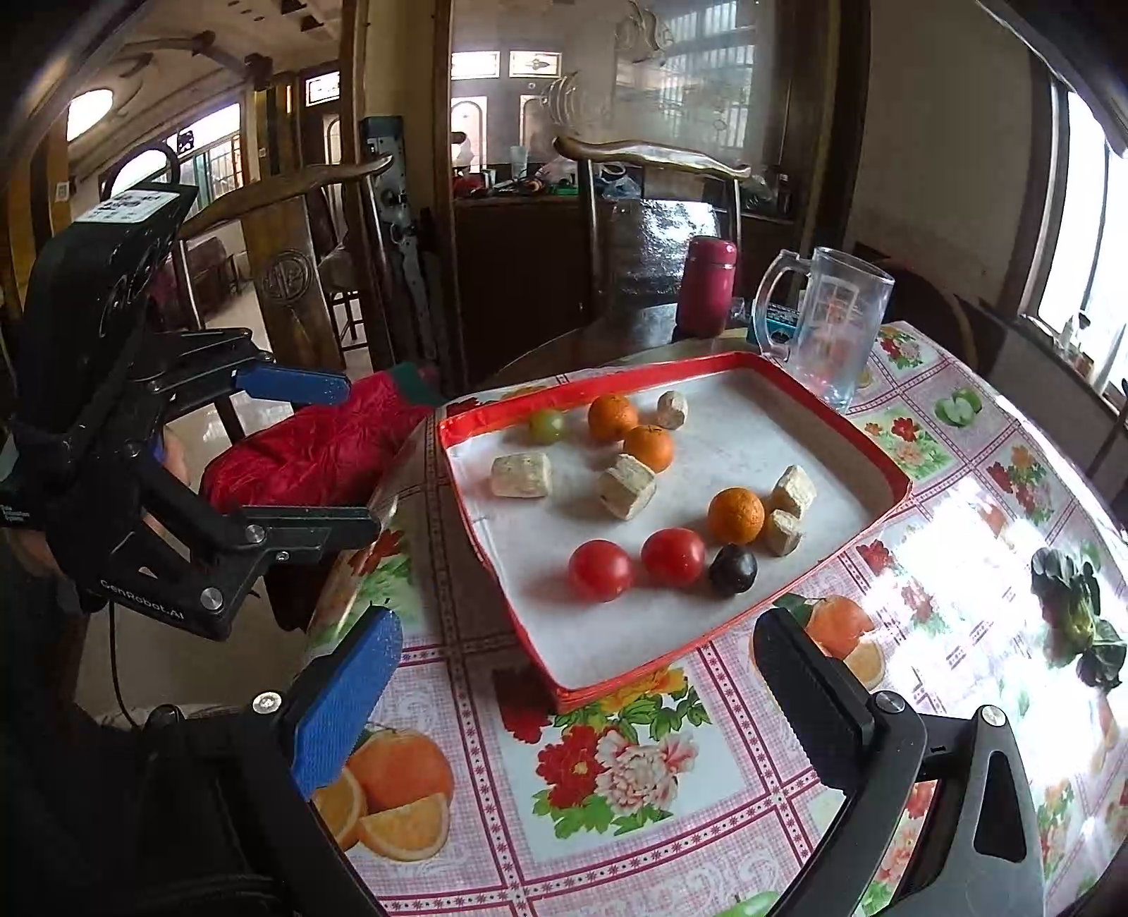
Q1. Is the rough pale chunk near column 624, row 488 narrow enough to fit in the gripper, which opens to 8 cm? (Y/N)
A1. Y

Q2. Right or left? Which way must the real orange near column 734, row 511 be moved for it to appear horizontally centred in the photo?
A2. left

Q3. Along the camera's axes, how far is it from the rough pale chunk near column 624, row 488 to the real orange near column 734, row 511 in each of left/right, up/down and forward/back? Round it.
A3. right: 6 cm; down: 1 cm; back: 1 cm

